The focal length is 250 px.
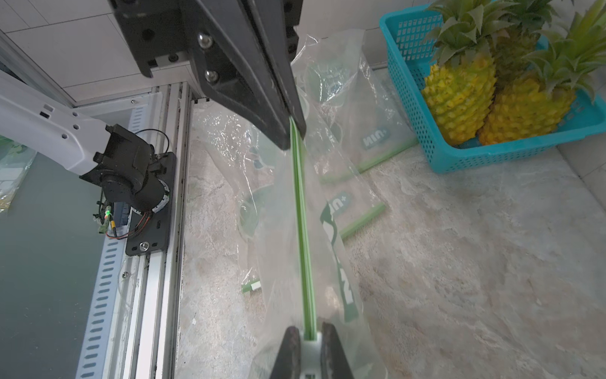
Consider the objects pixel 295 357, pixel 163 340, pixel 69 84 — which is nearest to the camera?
pixel 295 357

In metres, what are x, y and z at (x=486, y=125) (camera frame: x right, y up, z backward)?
(0.326, 0.105, -0.445)

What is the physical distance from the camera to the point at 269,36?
0.423ft

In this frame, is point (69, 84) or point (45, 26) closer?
point (45, 26)

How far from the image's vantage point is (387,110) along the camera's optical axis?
0.52m

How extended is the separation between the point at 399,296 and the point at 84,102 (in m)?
0.84

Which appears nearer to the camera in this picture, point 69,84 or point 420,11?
point 420,11

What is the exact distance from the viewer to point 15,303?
44.0 centimetres

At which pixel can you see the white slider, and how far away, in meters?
[311, 347], 0.084 meters

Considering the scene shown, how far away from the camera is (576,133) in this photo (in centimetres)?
35.6

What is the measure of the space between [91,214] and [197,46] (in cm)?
52.3

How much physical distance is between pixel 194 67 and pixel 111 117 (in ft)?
2.01

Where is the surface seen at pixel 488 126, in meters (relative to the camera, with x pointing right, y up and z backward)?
(0.326, 0.103, -0.439)

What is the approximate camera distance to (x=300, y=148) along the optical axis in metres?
0.13

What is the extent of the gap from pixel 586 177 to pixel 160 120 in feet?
2.79

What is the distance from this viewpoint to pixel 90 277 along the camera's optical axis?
0.45m

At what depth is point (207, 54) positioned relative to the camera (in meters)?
0.14

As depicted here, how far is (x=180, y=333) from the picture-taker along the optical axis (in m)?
0.39
